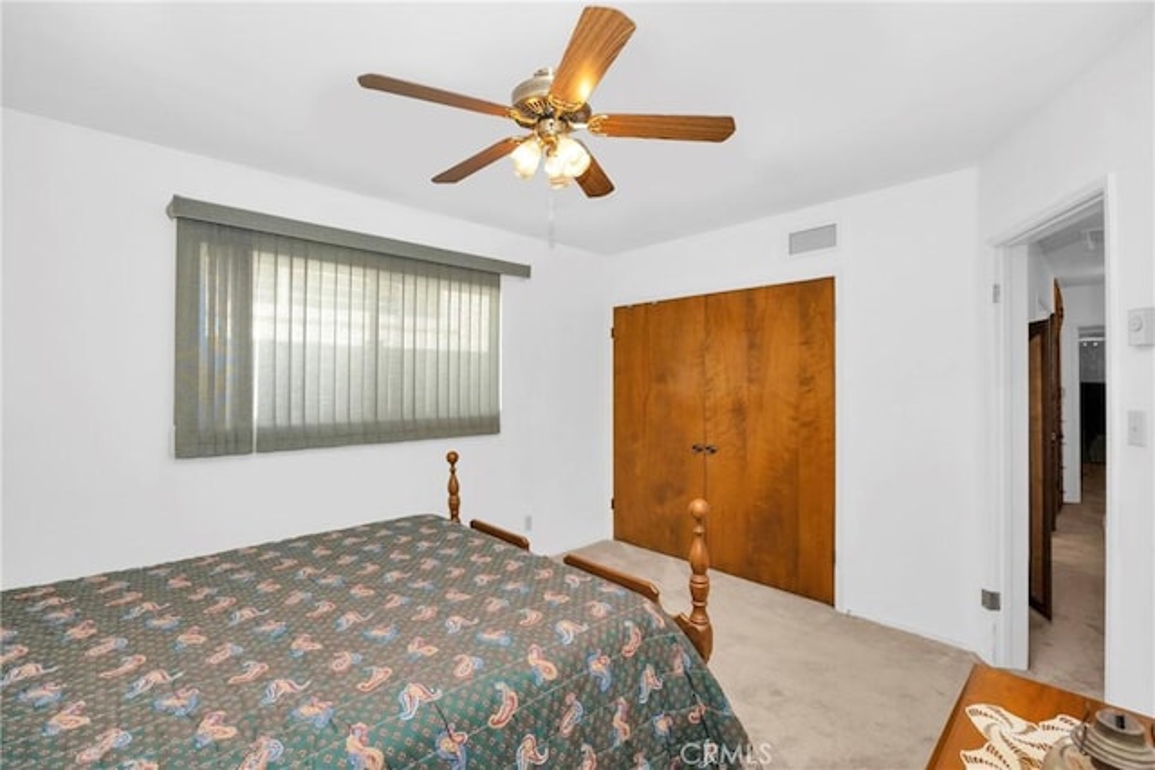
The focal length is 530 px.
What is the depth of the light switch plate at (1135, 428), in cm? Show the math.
Edges: (1137, 410), (1137, 447)
True size ≈ 11.2 cm
Size in the image = 447 − 410 = 37 px
Depth = focal length × true size ÷ size in the image = 530 × 11.2 ÷ 37 = 160.4 cm
